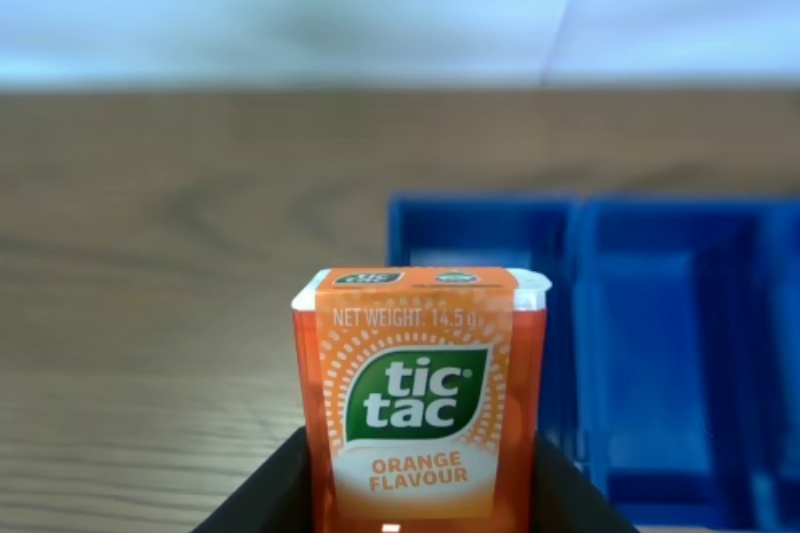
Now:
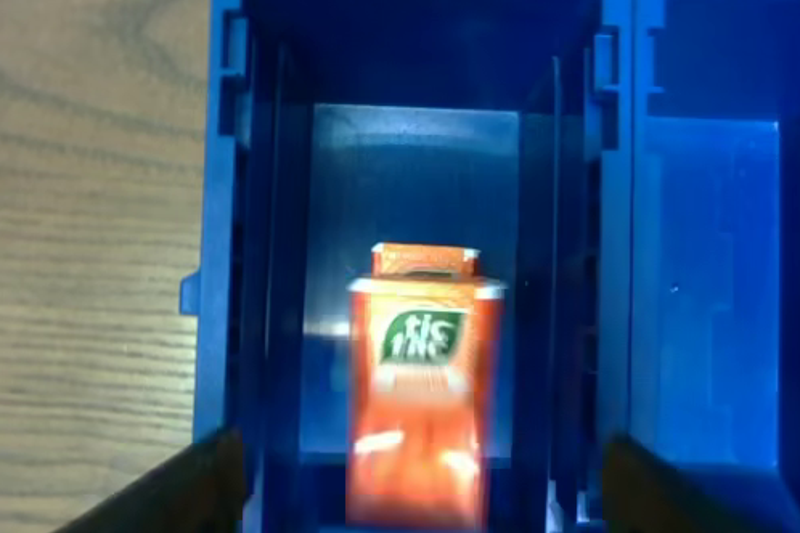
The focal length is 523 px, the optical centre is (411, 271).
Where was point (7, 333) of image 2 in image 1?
[225, 395]
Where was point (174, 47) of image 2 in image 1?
[324, 229]
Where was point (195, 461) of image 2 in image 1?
on the gripper
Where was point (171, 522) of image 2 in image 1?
on the gripper
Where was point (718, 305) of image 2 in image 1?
[652, 371]
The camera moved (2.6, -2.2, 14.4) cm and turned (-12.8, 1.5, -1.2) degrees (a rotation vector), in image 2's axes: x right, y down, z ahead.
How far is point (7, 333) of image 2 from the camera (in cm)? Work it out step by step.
Same point in image 1: (225, 395)
Lens distortion: small
Corrected for the turn = (225, 395) rotated by (12.8, -1.5, 1.2) degrees = (213, 273)
Shift in x = 213 - 7 = 206 px
Pixels from centre = 213 - 411 = -198 px
Depth = (focal length * move right - pixels from centre * move ahead) / shift = (523 * 2.6 - (-198) * 14.4) / 206 = (1359.8 - (-2851.2)) / 206 = 4211 / 206 = 20.4 cm
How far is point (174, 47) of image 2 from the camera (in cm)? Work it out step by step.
Same point in image 1: (324, 229)
Lens distortion: small
Corrected for the turn = (324, 229) rotated by (12.8, -1.5, 1.2) degrees = (308, 105)
Shift in x = 308 - 174 = 134 px
Pixels from centre = 308 - 411 = -103 px
Depth = (focal length * move right - pixels from centre * move ahead) / shift = (523 * 2.6 - (-103) * 14.4) / 134 = (1359.8 - (-1483.2)) / 134 = 2843 / 134 = 21.2 cm
